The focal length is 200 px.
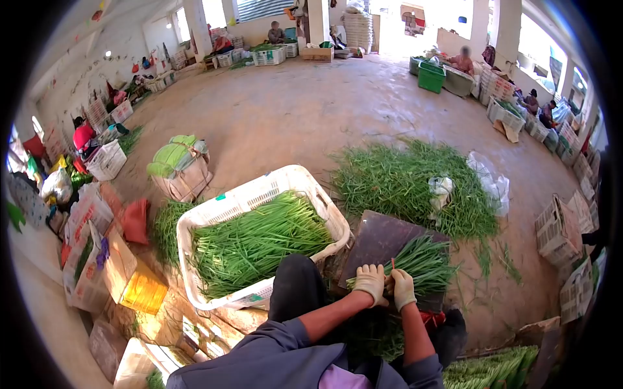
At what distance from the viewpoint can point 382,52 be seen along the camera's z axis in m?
3.818

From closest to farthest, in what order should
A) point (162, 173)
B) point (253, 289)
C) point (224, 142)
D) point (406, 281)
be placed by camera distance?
point (406, 281)
point (253, 289)
point (162, 173)
point (224, 142)

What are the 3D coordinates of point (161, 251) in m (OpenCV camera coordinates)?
(-0.998, 0.373, 1.025)

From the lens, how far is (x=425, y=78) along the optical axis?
2124 mm

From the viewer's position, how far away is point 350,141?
5.193 feet

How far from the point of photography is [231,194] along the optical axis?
0.877 m

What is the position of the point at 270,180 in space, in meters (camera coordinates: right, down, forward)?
(-0.183, -0.072, 0.933)

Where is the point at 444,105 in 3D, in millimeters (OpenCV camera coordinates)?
(1920, -1281, 2129)

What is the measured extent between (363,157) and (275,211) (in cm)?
81.9

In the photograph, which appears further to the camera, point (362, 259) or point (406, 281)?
point (362, 259)

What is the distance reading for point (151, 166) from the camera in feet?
3.469

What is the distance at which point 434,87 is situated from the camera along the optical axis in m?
2.230

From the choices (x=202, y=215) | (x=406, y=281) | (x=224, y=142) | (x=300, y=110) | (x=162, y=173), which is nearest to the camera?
(x=406, y=281)

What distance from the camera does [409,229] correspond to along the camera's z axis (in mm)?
792

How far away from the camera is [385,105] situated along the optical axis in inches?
78.16

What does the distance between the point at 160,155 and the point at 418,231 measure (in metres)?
1.595

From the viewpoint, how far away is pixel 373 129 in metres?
1.694

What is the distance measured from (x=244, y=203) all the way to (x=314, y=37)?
4.002 metres

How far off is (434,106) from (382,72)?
3.971 ft

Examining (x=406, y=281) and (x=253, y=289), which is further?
(x=253, y=289)

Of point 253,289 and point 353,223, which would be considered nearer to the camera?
point 253,289

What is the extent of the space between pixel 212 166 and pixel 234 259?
1.049 m

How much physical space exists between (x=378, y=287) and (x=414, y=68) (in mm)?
3762
